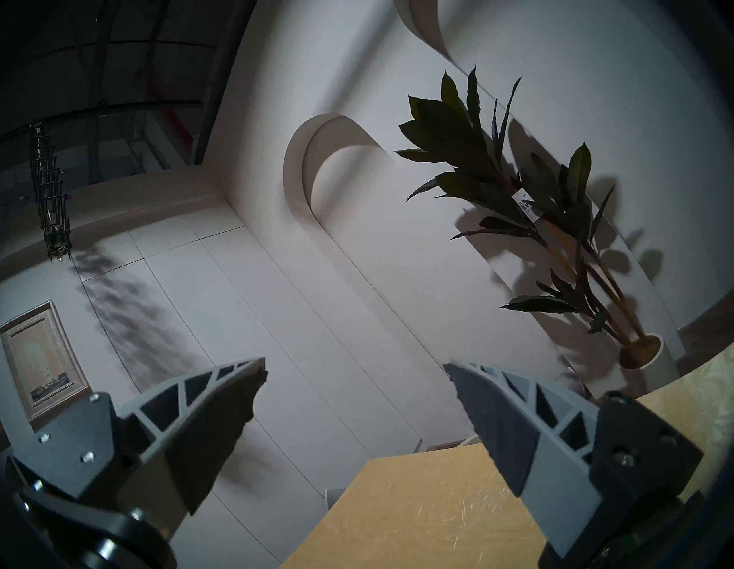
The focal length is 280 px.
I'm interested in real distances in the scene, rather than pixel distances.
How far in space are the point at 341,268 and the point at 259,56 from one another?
1505 mm

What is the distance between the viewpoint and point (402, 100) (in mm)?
1228

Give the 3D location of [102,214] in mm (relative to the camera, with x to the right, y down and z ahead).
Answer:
(-1744, -462, 1596)

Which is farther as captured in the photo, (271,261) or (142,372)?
(271,261)

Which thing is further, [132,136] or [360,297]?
[132,136]

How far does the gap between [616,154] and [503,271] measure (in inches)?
28.12

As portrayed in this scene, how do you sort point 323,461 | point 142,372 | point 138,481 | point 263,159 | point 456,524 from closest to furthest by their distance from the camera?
1. point 138,481
2. point 456,524
3. point 142,372
4. point 323,461
5. point 263,159

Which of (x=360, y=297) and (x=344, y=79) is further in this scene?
(x=360, y=297)

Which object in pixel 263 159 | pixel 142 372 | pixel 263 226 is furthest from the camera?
pixel 263 226

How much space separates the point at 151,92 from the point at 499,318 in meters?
4.45

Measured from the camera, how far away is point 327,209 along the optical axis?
6.516ft

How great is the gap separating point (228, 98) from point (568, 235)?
7.638ft

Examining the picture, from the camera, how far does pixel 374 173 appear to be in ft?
5.43

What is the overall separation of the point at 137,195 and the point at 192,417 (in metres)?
2.46

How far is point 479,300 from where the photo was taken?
156.0cm

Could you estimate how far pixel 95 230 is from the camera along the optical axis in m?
1.52

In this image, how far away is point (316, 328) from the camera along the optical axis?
6.740 ft

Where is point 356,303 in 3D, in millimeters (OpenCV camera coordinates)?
(-27, 143, 1884)

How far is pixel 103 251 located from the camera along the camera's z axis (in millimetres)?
1492

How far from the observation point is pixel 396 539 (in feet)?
1.23

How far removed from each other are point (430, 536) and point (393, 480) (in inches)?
8.52

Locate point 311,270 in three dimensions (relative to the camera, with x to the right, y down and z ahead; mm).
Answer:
(-359, -88, 2010)

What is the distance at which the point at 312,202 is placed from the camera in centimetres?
203.5
